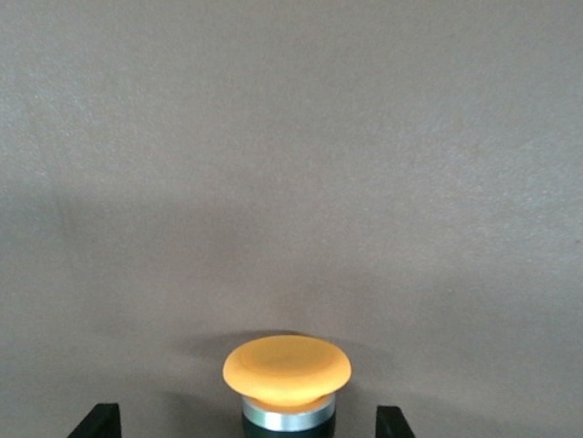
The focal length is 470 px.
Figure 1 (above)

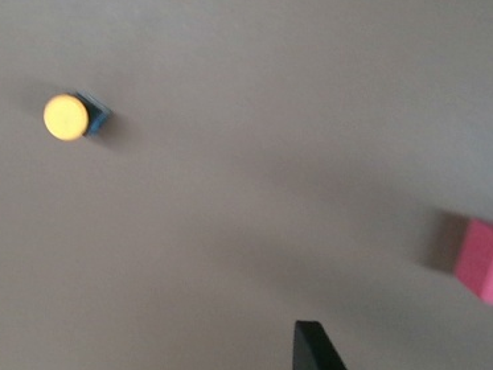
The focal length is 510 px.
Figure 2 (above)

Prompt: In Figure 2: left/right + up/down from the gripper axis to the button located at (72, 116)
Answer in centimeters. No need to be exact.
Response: 8 left, 7 up

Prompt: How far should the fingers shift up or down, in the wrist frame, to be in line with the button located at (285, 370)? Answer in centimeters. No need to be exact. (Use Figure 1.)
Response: 3 up

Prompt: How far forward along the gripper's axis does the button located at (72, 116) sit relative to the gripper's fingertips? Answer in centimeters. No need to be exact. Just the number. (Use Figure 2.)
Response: 28

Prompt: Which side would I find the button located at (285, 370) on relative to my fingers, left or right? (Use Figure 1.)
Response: right

